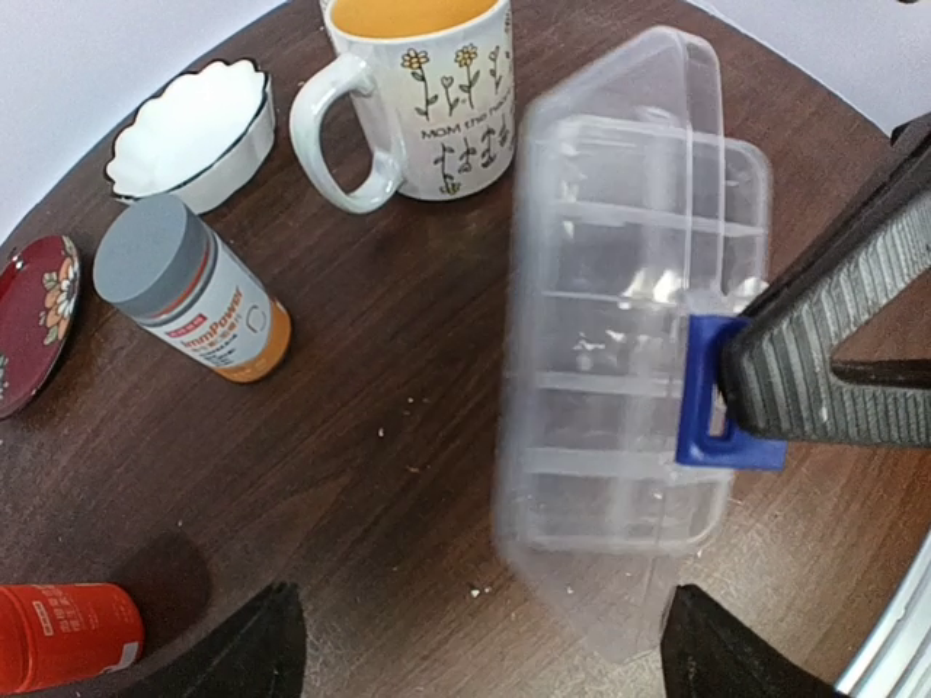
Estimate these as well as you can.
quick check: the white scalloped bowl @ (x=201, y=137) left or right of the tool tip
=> The answer is left.
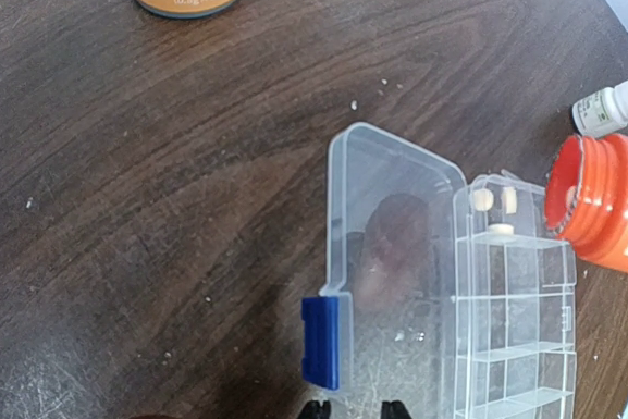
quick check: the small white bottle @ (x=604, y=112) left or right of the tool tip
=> The answer is right.
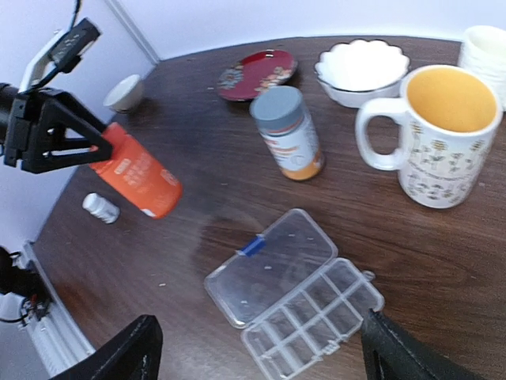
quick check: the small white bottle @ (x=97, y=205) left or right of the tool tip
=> The answer is left.
